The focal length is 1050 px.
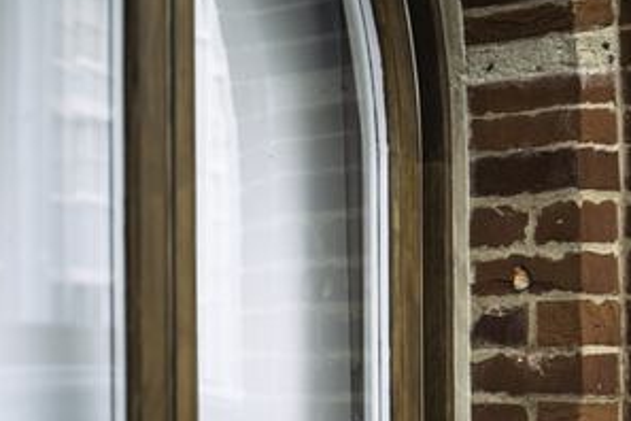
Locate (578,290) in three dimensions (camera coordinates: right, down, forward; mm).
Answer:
(549, 165, 2143)

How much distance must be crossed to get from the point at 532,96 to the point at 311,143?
0.51m

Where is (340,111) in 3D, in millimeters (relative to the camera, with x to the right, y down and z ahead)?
(54, -198, 2167)

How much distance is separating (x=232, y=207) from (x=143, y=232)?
41 cm

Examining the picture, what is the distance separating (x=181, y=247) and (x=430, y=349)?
0.89 m

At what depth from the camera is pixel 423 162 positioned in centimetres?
232

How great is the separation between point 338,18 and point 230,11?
0.33 metres

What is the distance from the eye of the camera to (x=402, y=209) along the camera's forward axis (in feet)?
7.37

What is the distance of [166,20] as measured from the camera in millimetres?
1534

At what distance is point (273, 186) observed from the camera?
198 centimetres

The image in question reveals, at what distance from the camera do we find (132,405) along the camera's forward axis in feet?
4.68

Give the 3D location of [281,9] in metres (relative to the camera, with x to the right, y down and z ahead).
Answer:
(-0.06, -0.38, 2.07)

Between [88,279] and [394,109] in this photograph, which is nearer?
[88,279]

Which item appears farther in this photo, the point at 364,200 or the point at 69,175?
the point at 364,200

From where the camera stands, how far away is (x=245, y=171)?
6.24 ft

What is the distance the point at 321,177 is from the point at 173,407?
28.7 inches

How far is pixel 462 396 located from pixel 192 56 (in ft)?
3.40

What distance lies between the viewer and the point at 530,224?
2220 mm

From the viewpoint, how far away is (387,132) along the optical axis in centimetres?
226

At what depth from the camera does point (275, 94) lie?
2.03m

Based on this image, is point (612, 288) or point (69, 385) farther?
point (612, 288)
